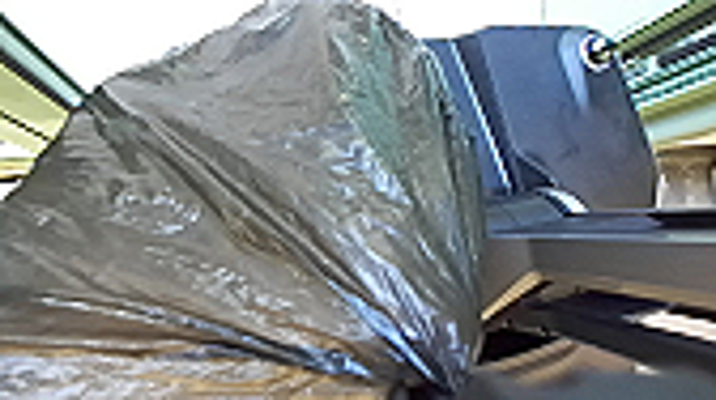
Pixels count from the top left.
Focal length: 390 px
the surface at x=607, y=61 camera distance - 57 centimeters
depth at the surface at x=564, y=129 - 54 centimeters
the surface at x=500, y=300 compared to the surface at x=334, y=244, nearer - the surface at x=334, y=244
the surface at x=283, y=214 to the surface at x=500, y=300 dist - 23 centimeters
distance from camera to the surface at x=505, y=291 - 30 centimeters
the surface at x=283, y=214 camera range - 14 centimeters
